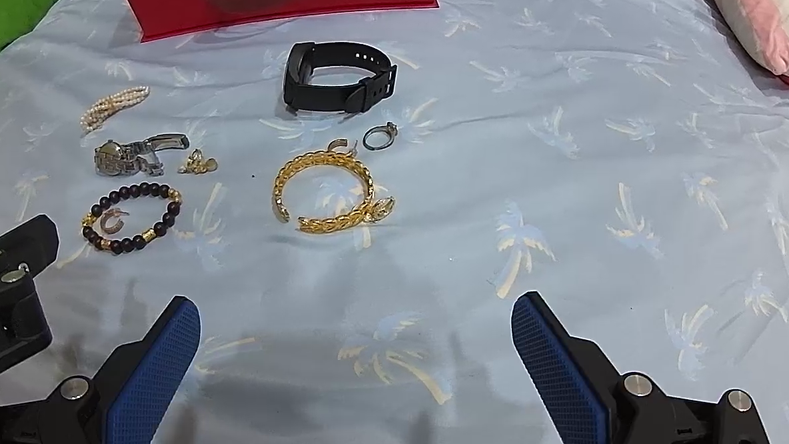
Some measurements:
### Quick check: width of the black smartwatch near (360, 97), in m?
0.08 meters.

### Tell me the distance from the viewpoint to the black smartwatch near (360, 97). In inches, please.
11 inches.

